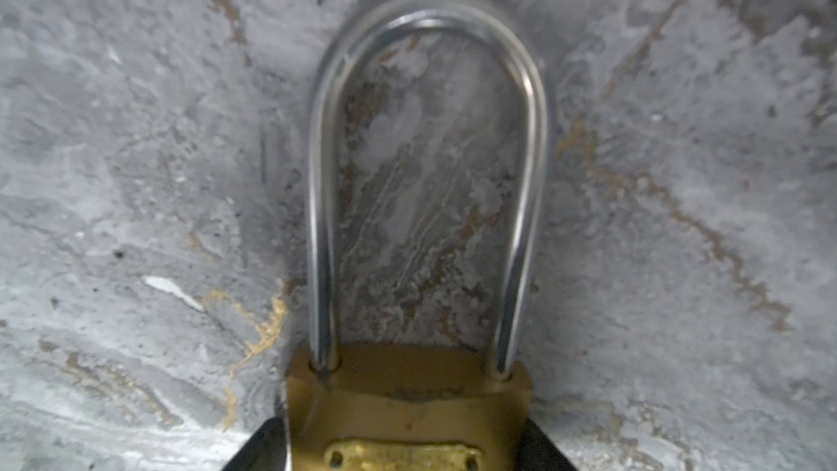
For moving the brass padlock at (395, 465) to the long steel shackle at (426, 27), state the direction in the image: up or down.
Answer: up
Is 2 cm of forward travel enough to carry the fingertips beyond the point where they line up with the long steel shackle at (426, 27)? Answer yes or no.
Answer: yes
